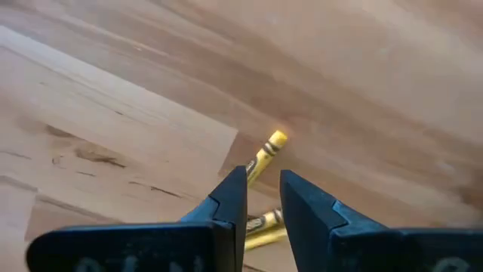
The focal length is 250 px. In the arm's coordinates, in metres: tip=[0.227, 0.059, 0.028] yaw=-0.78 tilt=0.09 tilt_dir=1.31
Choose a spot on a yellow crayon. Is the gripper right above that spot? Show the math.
Yellow crayon: pixel (257, 165)
Spot straight below the gripper: (266, 147)
Error right in the picture ≈ -0.006 m
Error up in the picture ≈ -0.011 m
Picture right, in the arm's axes = (cos(yaw), sin(yaw)) = (cos(-0.78), sin(-0.78)) = (0.711, -0.703)
Picture up, in the arm's axes = (-sin(yaw), cos(yaw)) = (0.703, 0.711)
Move = error right × picture right + error up × picture up = -0.006 × (0.711, -0.703) + (-0.011) × (0.703, 0.711) = (-0.012, -0.004) m
Goal = tip + move = (0.227, 0.059) + (-0.012, -0.004) = (0.215, 0.055) m
Length of the move = √((-0.012)² + (-0.004)²) = 0.013 m
Lined up (within 0.02 m)? 0.013 < 0.02, so yes
